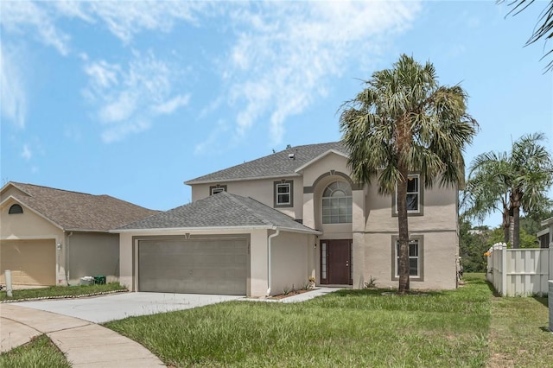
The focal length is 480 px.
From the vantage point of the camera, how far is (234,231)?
19188 millimetres

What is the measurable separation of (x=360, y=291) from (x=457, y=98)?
8.47 meters

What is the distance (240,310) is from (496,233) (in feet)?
130

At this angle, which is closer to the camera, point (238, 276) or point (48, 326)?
point (48, 326)

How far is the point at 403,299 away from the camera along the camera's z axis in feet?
53.5

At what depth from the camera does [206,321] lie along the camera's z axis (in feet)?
36.4

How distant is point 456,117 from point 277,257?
869 centimetres

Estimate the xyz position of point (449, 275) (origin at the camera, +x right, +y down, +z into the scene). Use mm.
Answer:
(7513, 3953, 20969)

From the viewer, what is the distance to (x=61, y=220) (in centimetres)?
2350

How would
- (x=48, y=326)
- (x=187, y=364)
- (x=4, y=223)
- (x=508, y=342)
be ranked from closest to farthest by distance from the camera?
(x=187, y=364)
(x=508, y=342)
(x=48, y=326)
(x=4, y=223)

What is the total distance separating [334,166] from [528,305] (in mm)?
10190

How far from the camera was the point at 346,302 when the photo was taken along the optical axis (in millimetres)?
15516

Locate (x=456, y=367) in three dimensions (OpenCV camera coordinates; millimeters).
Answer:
(2789, 2842, 7484)

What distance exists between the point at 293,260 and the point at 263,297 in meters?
3.03

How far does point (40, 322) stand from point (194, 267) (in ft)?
27.2

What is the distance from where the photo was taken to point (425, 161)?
17969 millimetres

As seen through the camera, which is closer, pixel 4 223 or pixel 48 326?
pixel 48 326

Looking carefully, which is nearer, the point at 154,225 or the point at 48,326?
the point at 48,326

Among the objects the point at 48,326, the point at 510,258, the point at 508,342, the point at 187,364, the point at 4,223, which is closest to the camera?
the point at 187,364

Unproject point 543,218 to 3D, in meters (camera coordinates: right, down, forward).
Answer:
(16.59, 2.12, 30.09)

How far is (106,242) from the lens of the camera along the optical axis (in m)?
25.7

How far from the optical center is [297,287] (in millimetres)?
21172

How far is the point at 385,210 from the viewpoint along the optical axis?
22.3 meters
